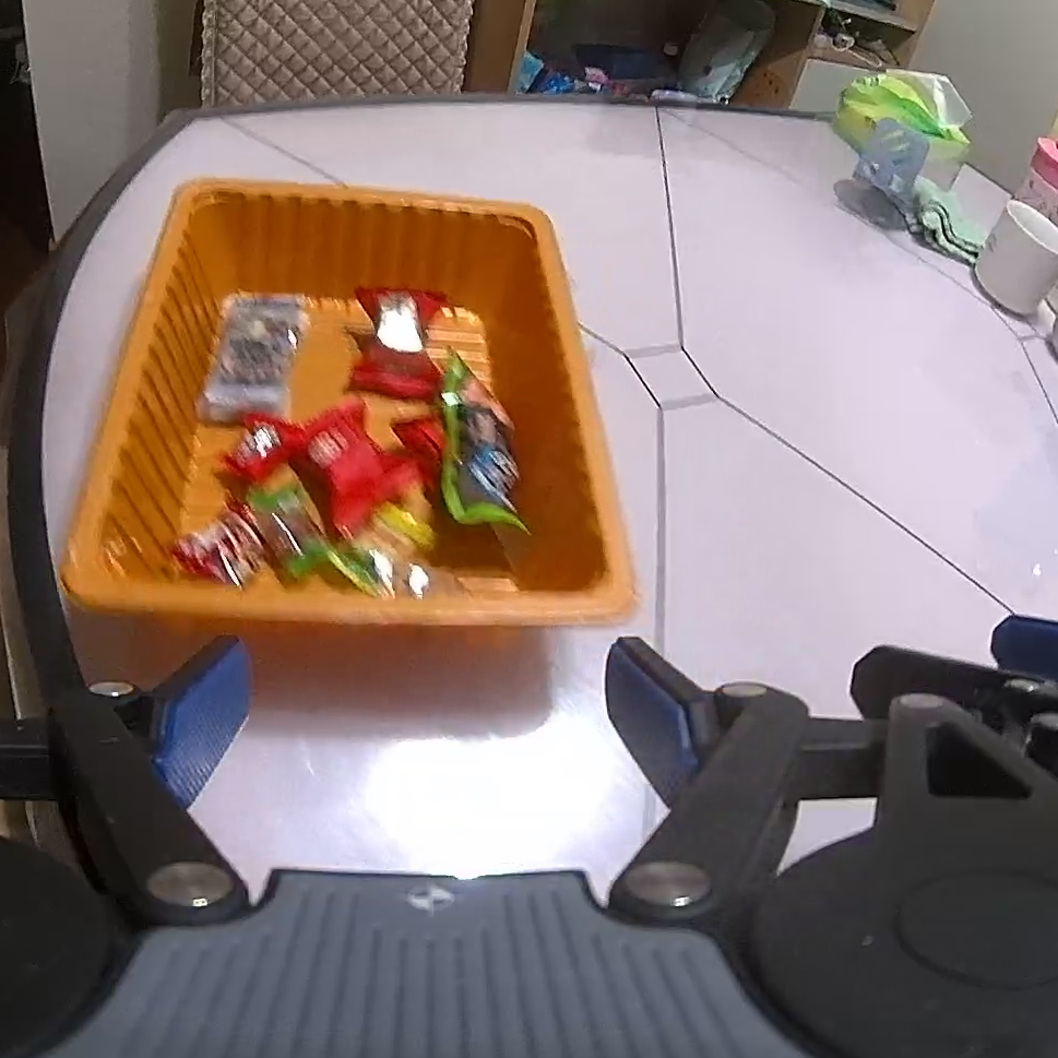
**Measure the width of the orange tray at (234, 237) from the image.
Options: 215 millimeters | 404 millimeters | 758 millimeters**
215 millimeters

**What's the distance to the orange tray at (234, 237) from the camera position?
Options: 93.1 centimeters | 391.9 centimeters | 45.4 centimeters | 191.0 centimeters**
45.4 centimeters

